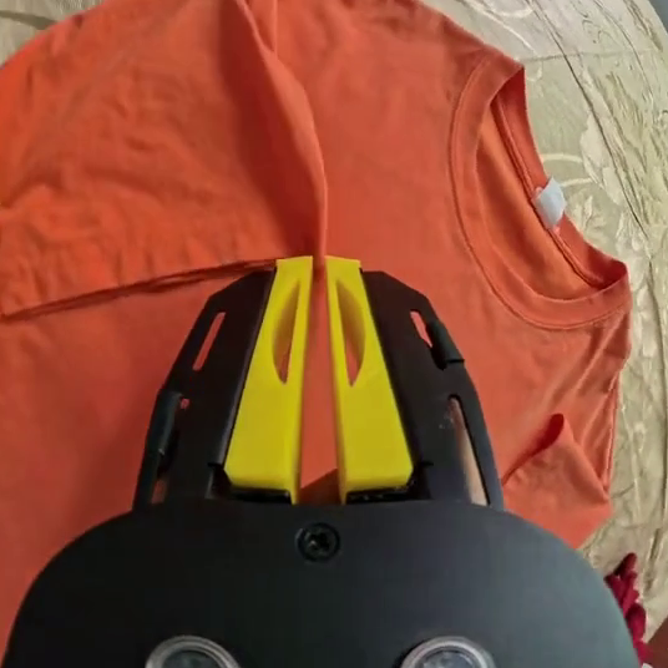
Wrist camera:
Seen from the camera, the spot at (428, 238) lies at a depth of 237 millimeters.
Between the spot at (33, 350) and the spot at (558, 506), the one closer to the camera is the spot at (33, 350).
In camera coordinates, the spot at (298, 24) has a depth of 186 millimeters.
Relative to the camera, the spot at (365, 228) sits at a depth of 221 millimeters.
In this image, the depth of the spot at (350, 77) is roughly 205 millimeters.
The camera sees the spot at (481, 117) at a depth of 227 millimeters.
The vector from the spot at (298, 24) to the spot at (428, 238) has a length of 189 millimeters.
